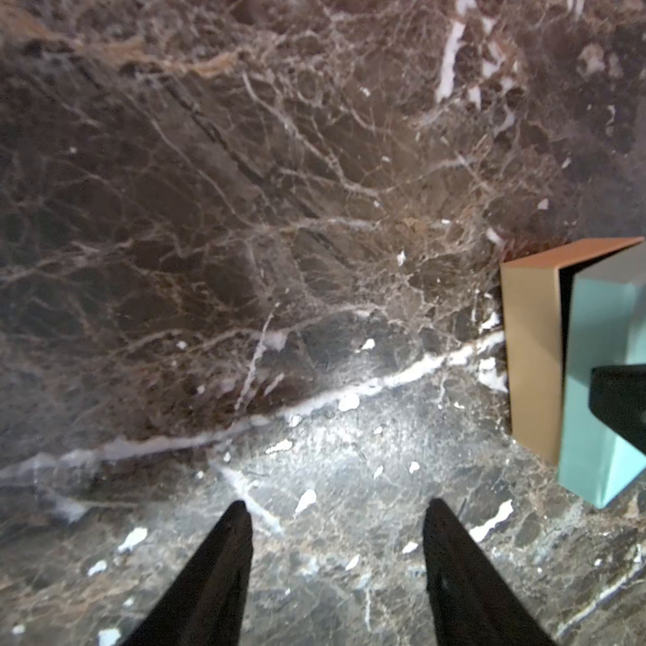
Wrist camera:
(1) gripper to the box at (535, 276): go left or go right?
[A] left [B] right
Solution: B
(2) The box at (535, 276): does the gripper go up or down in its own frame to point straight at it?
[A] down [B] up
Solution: B
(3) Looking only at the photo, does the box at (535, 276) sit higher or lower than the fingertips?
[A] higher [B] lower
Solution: A
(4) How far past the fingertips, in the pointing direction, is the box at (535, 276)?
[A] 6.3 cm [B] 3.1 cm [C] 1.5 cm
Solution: A
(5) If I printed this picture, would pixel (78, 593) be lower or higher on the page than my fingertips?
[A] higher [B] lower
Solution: B
